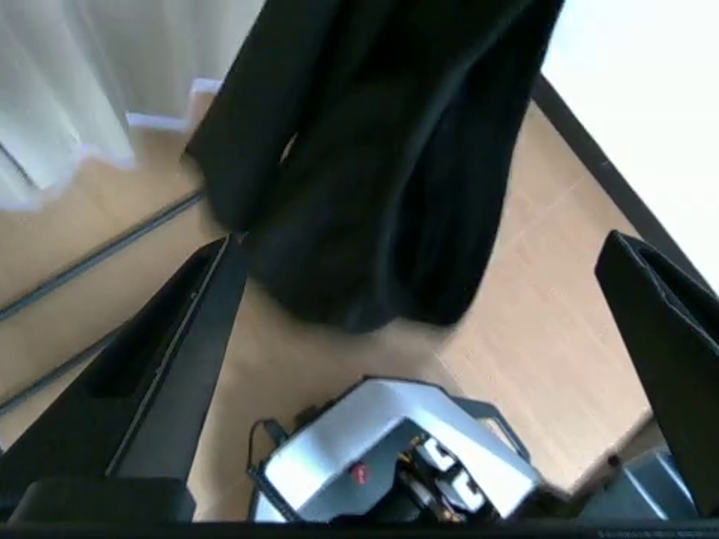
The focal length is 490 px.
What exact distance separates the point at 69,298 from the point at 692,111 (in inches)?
60.66

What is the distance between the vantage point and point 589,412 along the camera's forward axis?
128.1cm

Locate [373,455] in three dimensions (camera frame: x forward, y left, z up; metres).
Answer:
(0.909, -0.027, -0.345)

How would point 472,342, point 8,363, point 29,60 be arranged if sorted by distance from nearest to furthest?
point 29,60 < point 8,363 < point 472,342

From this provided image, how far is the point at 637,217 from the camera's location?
1.475 metres

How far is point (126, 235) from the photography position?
1135 millimetres

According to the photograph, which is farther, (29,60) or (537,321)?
(537,321)

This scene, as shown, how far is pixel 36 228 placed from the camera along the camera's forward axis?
3.608 ft

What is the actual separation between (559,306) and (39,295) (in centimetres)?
126.6

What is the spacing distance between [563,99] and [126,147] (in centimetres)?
121.7

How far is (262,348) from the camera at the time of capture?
1136 millimetres

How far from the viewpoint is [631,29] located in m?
1.194

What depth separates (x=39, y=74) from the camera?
2.776 feet

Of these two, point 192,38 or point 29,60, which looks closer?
point 29,60

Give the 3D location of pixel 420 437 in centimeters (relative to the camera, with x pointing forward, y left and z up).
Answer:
(96.5, -12.0, -33.2)

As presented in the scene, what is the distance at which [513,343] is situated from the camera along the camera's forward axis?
1.286 metres

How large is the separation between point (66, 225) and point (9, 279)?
0.509ft

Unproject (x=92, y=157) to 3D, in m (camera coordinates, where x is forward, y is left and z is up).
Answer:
(1.164, 0.617, 0.259)

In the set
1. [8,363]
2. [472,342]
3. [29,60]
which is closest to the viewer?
[29,60]

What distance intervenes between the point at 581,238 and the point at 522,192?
9.07 inches

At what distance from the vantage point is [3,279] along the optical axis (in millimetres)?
1057

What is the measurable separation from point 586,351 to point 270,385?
858mm

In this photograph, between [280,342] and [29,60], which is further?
[280,342]
